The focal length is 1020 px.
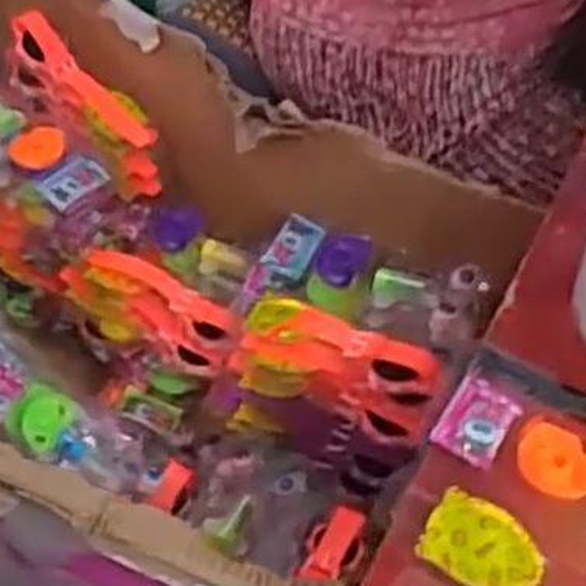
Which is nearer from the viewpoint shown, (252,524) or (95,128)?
(252,524)

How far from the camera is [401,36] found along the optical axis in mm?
950

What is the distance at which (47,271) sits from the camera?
830mm

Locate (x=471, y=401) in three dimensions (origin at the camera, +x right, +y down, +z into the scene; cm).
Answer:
(8.8, 5.4, 51.5)

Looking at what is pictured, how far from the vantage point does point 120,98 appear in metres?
0.834

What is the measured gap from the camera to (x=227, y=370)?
29.91 inches

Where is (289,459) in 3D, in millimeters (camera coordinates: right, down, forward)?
(-3, 123, 748)

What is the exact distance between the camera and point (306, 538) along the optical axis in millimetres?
733

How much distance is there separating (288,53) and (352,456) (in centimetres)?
39.8

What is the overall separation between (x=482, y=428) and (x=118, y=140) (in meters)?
0.443

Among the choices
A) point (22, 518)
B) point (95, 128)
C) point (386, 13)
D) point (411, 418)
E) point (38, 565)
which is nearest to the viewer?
point (22, 518)

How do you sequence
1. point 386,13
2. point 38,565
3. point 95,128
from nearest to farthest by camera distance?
point 38,565 < point 95,128 < point 386,13

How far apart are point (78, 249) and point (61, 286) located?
5.0 centimetres

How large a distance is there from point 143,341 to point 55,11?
10.89 inches

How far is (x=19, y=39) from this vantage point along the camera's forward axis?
2.707 ft

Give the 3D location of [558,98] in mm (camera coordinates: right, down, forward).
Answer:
(236, -173, 962)

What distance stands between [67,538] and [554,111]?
0.630 m

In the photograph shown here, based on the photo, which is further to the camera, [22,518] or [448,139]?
[448,139]

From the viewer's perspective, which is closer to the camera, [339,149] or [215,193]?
[339,149]

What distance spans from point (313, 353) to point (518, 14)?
1.331 ft

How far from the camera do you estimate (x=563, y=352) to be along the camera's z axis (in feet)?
2.008

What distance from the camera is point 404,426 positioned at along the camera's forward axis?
72.2 cm

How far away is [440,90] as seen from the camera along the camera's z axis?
0.978 m
